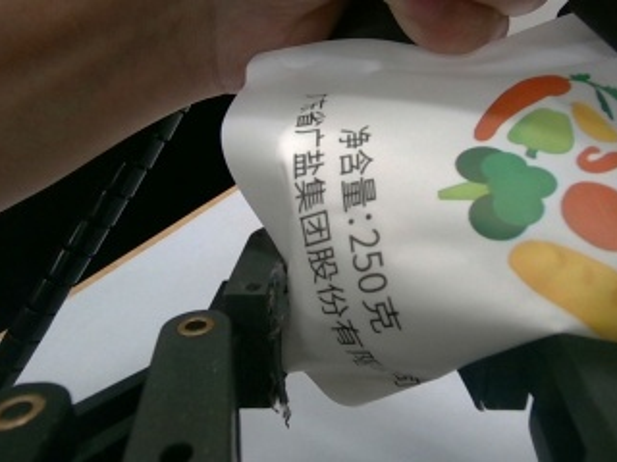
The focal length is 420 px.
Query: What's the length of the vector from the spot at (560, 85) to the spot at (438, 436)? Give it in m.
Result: That's roughly 0.164 m.
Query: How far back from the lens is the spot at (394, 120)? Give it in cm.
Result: Looks like 7.7 cm.
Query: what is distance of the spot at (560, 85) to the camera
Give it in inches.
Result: The depth is 3.7 in.
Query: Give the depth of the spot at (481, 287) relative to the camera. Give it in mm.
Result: Roughly 68 mm from the viewpoint.
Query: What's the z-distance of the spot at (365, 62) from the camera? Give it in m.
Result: The camera is 0.108 m from the spot at (365, 62).
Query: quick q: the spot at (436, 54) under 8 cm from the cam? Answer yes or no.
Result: no
